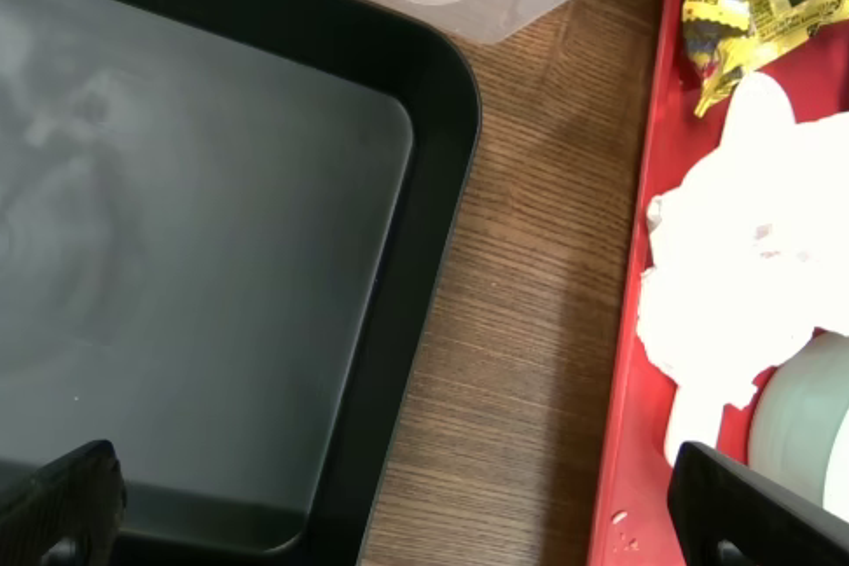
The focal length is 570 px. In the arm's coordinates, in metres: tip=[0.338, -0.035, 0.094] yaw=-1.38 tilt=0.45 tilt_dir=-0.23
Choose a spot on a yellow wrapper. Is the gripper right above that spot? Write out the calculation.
Yellow wrapper: pixel (743, 53)
Where the gripper would land: (337, 352)
Gap right in the image ≈ 0.138 m
Gap up in the image ≈ 0.107 m
Image right, in the arm's axes = (cos(yaw), sin(yaw)) = (cos(-1.38), sin(-1.38)) = (0.190, -0.982)
Image up, in the arm's axes = (-sin(yaw), cos(yaw)) = (0.982, 0.190)
Move = gap right * image right + gap up * image up = 0.138 * (0.190, -0.982) + 0.107 * (0.982, 0.190) = (0.131, -0.115) m
New position = tip + move = (0.338, -0.035) + (0.131, -0.115) = (0.469, -0.150) m
Length of the move = sqrt(0.131^2 + (-0.115)^2) = 0.174 m
Lined up (within 0.02 m)? 0.174 >= 0.02, so no
